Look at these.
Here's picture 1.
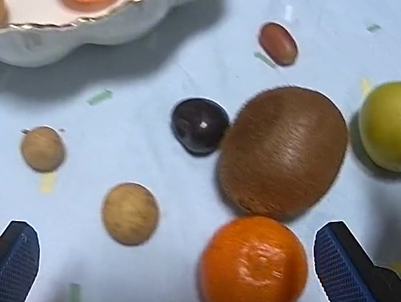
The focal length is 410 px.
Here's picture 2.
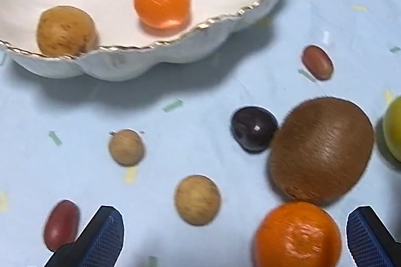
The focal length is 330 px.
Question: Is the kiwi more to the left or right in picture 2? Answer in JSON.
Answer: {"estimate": "right"}

